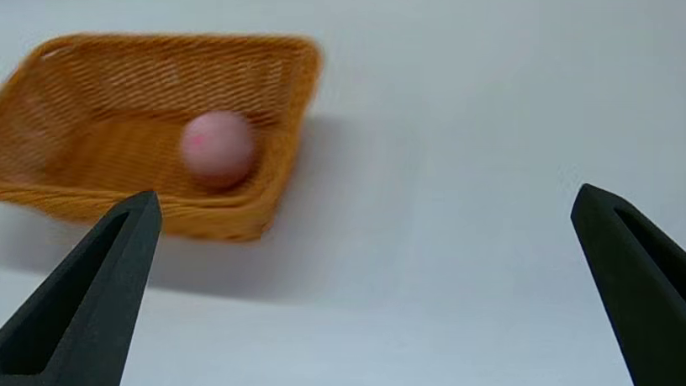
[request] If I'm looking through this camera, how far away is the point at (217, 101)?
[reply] Approximately 51.9 cm.
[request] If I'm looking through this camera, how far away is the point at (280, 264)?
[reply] Approximately 42.8 cm.
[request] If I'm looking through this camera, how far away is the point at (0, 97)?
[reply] Approximately 48.3 cm.
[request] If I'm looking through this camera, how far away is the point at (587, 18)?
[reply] Approximately 58.3 cm.
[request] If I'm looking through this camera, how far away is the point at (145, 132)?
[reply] Approximately 54.4 cm.
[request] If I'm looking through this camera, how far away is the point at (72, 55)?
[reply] Approximately 52.0 cm.
